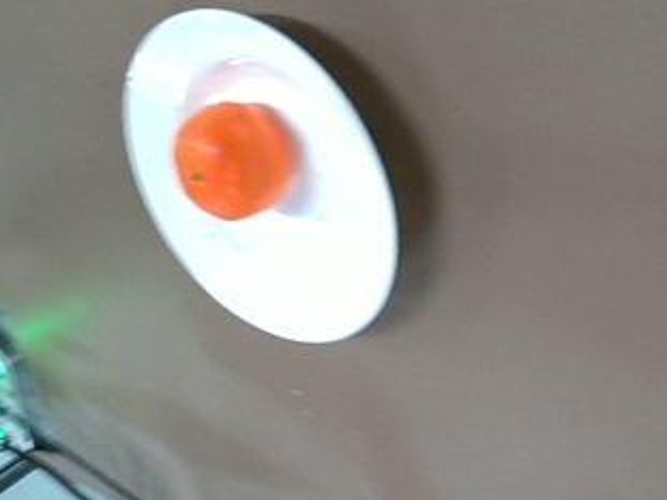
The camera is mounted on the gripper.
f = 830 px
How wide is the orange, for grasping purposes? Measure in inches. No need to be exact. Number only.
=> 3
distance camera the orange
Measure in inches. No need to be exact. Number only.
=> 19
Checking: how far is the white plate from my camera right now? Measure in inches. No need to be exact. Number only.
=> 22
How far off is the white plate at (303, 267) from the orange at (230, 153)? Measure in inches. No need to be exact. Number only.
=> 4
